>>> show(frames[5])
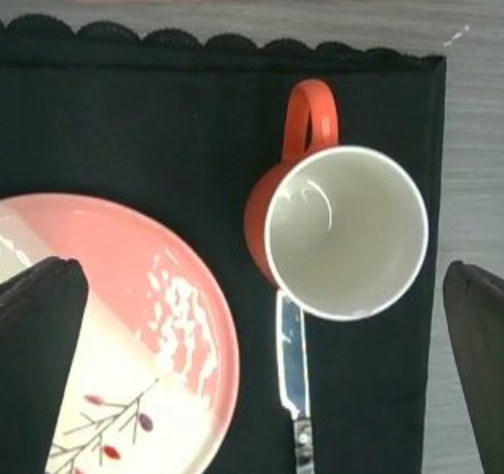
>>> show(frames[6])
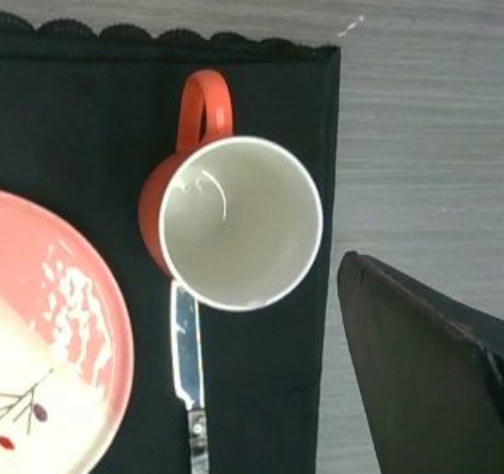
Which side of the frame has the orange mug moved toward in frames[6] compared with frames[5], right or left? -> left
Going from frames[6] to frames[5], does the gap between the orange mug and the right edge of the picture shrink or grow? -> shrink
